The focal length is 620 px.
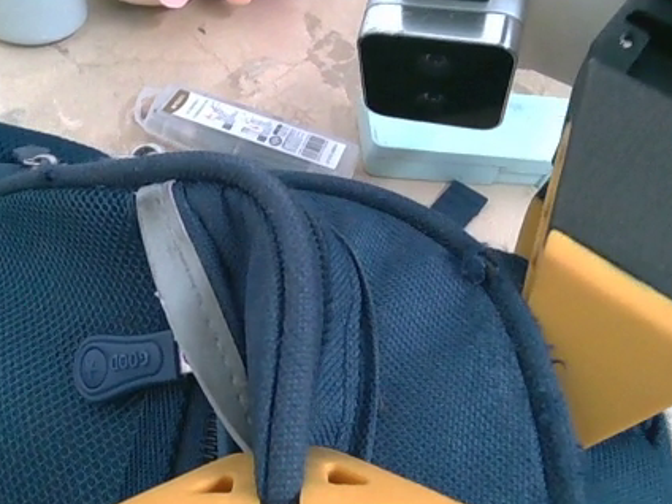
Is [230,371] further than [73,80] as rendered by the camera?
No

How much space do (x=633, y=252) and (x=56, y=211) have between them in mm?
110

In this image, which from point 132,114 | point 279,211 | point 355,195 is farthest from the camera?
point 132,114

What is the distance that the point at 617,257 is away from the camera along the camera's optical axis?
0.334 ft

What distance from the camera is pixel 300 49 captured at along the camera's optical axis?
46.0 centimetres

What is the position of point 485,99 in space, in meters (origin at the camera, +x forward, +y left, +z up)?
(0.161, -0.037, 0.038)

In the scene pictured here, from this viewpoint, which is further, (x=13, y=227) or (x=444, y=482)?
(x=13, y=227)

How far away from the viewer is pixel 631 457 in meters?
0.116

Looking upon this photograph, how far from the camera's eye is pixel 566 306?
0.346 ft

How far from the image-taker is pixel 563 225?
10.5cm

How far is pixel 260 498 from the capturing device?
0.074 m

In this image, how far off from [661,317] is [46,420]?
11.0 centimetres

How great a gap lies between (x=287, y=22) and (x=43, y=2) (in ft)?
0.587

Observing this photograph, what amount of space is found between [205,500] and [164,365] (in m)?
0.047

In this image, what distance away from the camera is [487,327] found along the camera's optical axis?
11.1 cm

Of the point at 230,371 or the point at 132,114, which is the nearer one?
the point at 230,371

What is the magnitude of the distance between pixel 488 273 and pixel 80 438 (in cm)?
8.3

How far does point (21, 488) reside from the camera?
0.113 metres

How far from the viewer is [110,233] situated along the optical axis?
0.125 meters

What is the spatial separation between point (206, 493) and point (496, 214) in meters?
0.333

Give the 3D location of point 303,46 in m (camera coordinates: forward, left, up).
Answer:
(0.462, 0.025, 0.152)

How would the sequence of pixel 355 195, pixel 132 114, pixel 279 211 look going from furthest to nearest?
pixel 132 114 > pixel 355 195 > pixel 279 211

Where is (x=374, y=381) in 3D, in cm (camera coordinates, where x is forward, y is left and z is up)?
(10.3, -0.6, -2.1)
